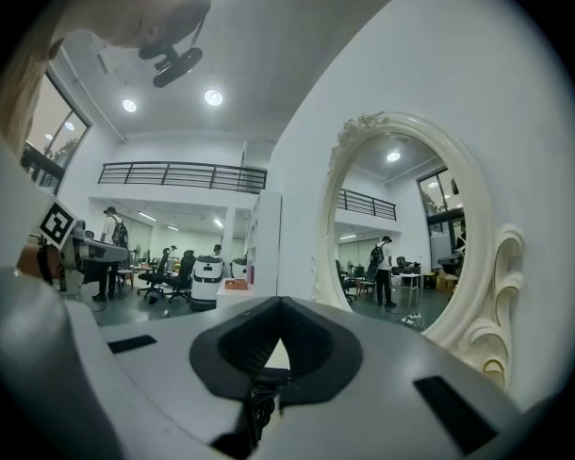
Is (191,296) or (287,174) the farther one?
(191,296)

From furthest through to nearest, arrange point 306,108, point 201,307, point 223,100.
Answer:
point 223,100
point 201,307
point 306,108

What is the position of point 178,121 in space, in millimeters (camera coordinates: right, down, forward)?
(-3457, -3469, 3201)

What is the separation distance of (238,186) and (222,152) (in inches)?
57.94

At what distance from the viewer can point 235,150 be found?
163.15 inches

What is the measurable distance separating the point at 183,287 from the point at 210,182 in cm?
270.1

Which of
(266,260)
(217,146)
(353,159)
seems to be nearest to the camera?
(353,159)

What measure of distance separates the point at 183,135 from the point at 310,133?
16.852 ft

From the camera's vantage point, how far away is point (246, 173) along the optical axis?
12.975ft

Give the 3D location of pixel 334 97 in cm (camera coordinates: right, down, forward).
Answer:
(25.5, -70.8, 58.4)

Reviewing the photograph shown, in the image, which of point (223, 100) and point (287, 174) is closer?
point (287, 174)

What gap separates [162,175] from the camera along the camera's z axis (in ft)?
10.331

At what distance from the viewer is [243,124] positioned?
3827 millimetres

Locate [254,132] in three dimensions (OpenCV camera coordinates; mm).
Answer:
(-1063, -3227, 4123)

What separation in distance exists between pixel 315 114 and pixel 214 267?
2789mm

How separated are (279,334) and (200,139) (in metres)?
5.605

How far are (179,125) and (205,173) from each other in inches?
84.76

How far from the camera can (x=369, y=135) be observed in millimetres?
352

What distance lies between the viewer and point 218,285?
8.401ft

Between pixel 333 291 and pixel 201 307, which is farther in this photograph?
pixel 201 307

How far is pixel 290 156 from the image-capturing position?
143.6cm

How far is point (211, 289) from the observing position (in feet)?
8.007

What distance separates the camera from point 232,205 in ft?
11.663
